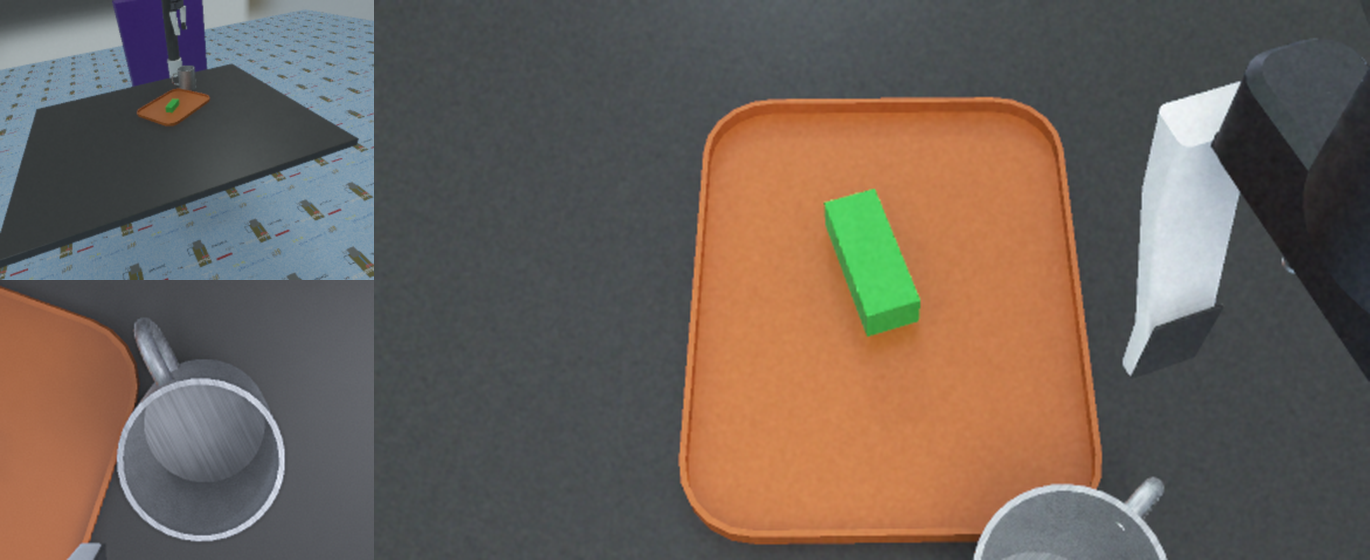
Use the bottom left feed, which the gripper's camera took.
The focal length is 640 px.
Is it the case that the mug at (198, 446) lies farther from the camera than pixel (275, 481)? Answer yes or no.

Yes.

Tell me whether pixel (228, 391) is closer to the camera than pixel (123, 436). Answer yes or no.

No.

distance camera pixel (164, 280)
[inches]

I'd estimate 16.4 in.

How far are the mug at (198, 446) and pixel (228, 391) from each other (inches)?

About 1.7 in.

